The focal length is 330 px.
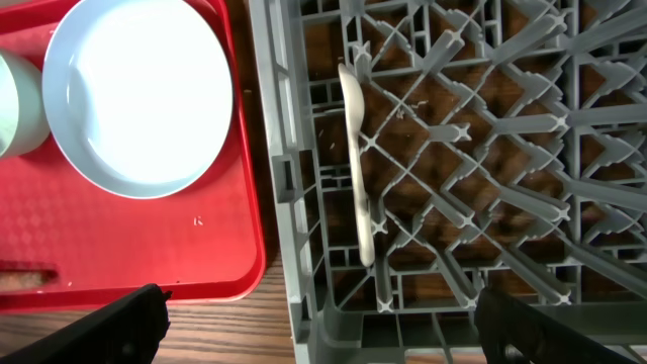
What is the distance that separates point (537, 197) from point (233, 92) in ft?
0.785

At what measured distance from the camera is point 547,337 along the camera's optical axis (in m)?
0.067

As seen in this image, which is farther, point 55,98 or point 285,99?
point 55,98

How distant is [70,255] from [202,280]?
15.2 centimetres

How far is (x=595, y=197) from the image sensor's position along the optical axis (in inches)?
8.85

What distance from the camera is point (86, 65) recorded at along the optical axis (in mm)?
310

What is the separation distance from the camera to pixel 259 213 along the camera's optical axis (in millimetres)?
292

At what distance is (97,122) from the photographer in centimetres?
31.7

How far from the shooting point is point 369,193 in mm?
284

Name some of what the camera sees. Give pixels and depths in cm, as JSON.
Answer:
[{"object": "plate", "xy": [142, 96], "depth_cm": 30.6}, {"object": "white spoon", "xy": [356, 161], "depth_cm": 23.8}, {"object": "dishwasher rack", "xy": [302, 252], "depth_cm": 21.8}]

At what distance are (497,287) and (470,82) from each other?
0.566 ft

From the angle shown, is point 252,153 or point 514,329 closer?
point 514,329

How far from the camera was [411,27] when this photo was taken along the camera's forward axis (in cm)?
24.9

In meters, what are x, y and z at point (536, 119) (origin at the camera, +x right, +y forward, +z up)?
(0.128, 0.193, 0.036)

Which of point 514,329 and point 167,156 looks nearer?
point 514,329

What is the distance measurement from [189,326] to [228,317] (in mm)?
45

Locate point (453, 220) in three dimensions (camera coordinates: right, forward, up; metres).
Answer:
(0.084, 0.207, -0.025)

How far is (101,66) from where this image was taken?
0.308 m
